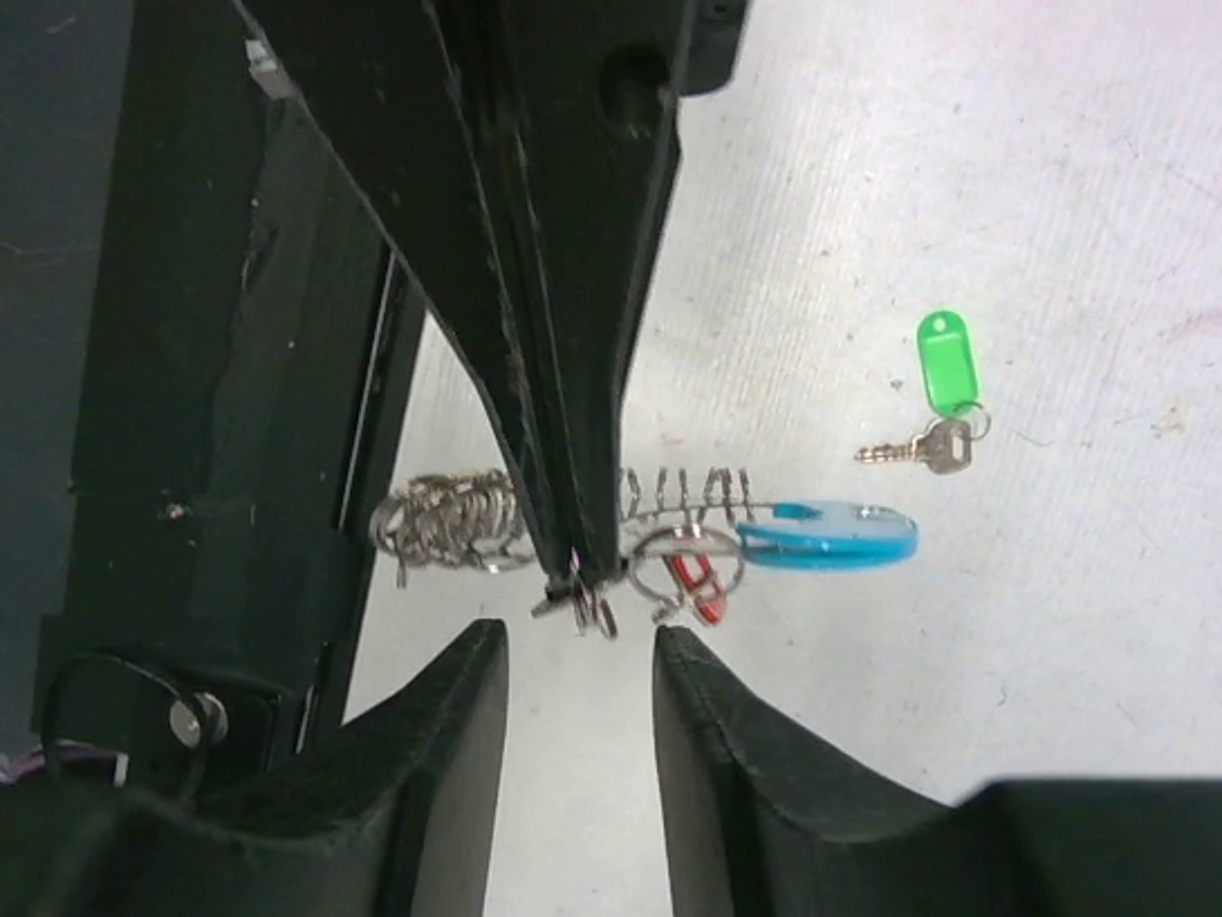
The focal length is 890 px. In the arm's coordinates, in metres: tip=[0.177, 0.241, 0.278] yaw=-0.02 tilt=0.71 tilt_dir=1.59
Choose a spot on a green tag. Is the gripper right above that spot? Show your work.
Green tag: pixel (947, 359)
Where the gripper would land: (608, 481)
Error right in the image ≈ 0.156 m
Error up in the image ≈ 0.058 m
Image right, in the arm's axes = (cos(yaw), sin(yaw)) = (cos(-0.02), sin(-0.02)) = (1.000, -0.020)
Image up, in the arm's axes = (-sin(yaw), cos(yaw)) = (0.020, 1.000)
Move = error right · image right + error up · image up = 0.156 · (1.000, -0.020) + 0.058 · (0.020, 1.000) = (0.157, 0.055) m
New position = tip + move = (0.177, 0.241) + (0.157, 0.055) = (0.334, 0.296) m
Distance to move = √(0.157² + 0.055²) = 0.166 m
Lined up (within 0.02 m)? 0.166 ≥ 0.02, so no
